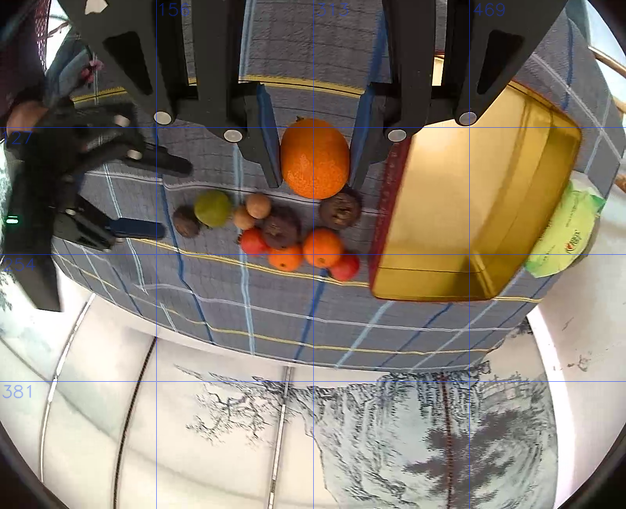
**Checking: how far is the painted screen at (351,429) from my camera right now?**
52.4 cm

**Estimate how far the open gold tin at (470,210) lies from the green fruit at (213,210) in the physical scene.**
26.6 cm

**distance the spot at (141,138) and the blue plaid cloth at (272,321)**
35.4 cm

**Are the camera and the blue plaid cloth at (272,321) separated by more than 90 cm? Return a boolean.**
false

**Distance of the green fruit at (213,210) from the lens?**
21.8 cm

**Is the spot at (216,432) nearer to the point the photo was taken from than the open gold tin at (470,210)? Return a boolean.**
false

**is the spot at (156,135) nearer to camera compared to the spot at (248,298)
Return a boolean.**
true

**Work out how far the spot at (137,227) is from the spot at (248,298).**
21.2 cm

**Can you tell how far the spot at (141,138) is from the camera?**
12.0 cm

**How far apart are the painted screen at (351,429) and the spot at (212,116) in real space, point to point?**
74.3 cm

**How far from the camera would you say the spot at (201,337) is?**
51.0 cm

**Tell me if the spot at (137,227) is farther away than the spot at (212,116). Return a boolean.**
true

